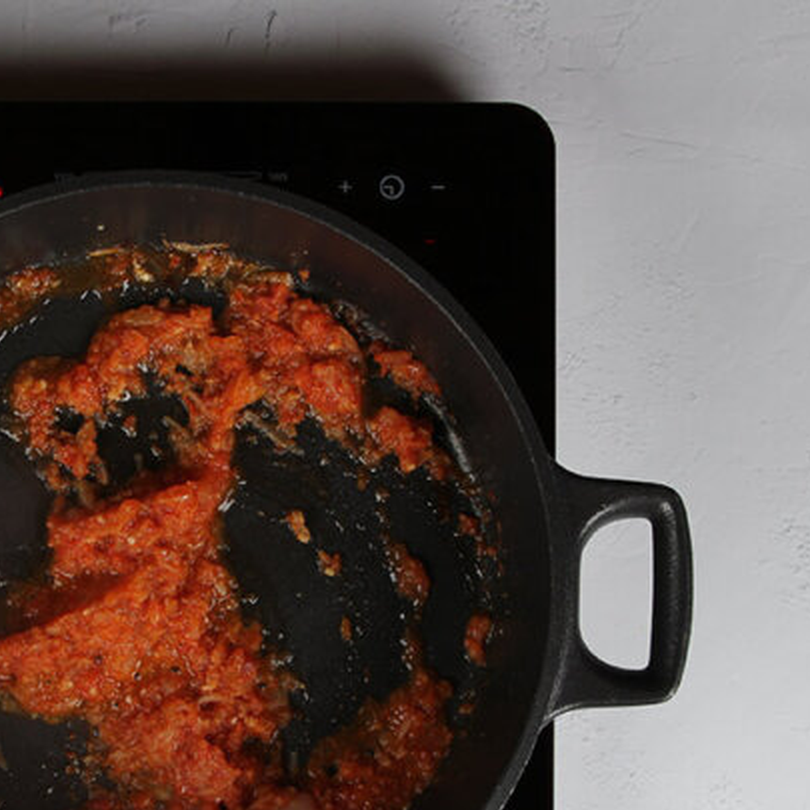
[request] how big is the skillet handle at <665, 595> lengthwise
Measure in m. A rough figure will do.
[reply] 0.07
